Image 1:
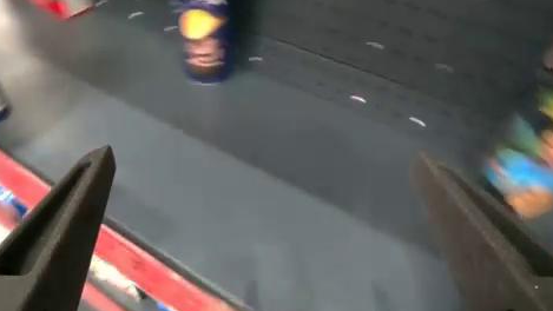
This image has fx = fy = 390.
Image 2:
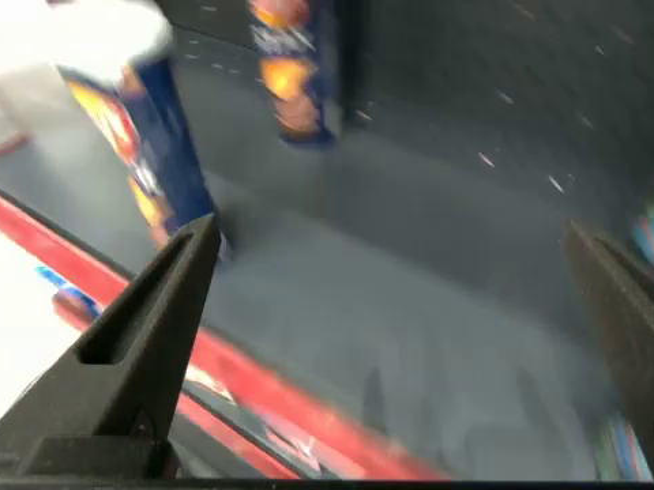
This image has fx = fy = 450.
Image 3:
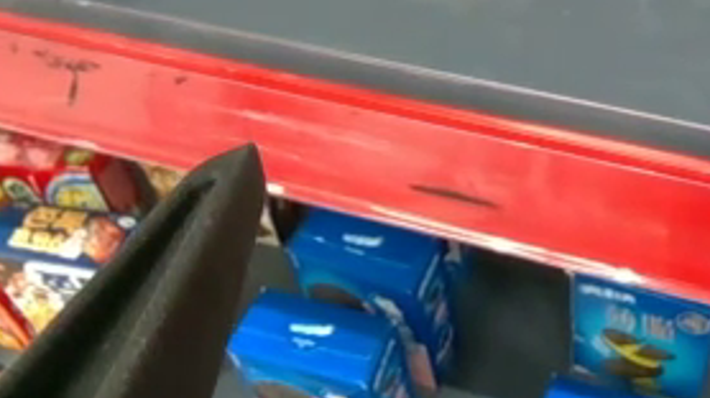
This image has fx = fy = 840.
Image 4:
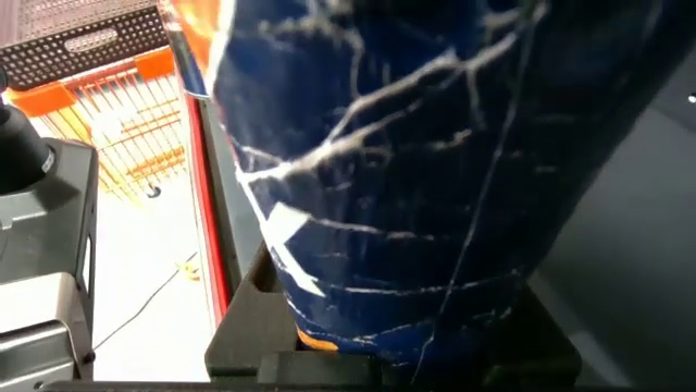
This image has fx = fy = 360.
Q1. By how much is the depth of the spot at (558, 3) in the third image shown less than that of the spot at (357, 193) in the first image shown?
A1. 15.8 centimeters

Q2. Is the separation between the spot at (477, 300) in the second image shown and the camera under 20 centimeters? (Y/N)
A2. N

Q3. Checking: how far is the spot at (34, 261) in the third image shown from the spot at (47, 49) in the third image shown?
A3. 33.6 centimeters

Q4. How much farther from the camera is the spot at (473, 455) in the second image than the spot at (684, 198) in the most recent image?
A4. 7.9 centimeters

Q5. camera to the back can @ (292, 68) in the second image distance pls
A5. 43.3 centimeters

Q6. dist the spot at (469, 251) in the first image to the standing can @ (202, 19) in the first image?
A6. 41.7 centimeters

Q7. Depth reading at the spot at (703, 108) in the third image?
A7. 21.3 centimeters

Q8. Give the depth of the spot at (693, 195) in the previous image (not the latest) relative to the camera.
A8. 21.1 centimeters

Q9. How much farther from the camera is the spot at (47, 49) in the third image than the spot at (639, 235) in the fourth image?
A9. 9.7 centimeters

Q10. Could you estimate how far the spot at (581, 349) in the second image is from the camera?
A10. 32.8 centimeters

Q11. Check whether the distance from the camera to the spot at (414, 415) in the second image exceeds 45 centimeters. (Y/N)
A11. N

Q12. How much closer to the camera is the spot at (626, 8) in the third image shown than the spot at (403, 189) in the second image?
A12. 20.2 centimeters

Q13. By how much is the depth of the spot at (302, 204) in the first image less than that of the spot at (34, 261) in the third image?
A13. 20.9 centimeters

